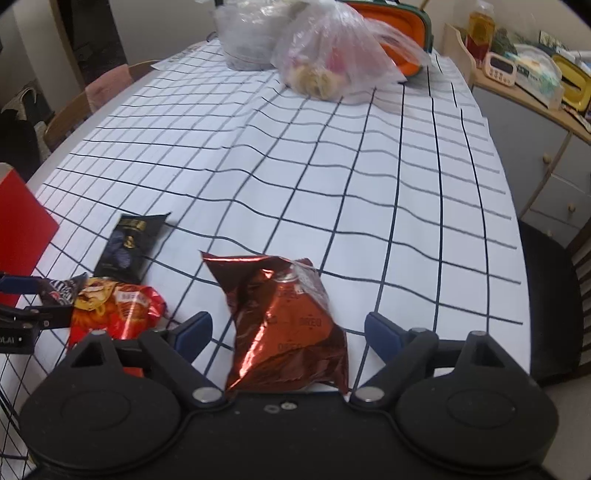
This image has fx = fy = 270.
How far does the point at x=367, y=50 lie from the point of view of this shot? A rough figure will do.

271 mm.

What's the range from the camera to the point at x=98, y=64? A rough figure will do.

2140 mm.

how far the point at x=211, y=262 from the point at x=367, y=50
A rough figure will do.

322 mm.

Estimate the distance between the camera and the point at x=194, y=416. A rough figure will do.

49 mm.

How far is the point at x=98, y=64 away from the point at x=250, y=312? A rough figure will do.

3826 mm.

